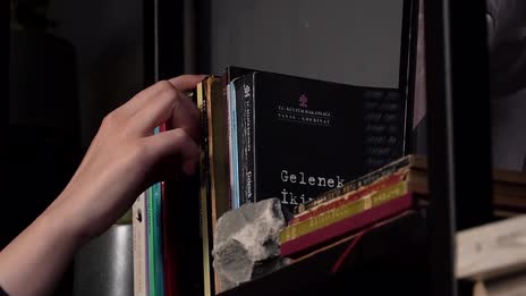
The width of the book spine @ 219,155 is 0.02 metres.
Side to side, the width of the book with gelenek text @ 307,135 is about 0.11 metres.
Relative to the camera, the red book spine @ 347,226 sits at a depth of 1.31 metres.
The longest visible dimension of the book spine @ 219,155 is 0.21 metres.
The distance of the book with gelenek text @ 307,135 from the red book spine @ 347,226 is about 0.26 metres.
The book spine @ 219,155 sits 1.57 metres from the camera.
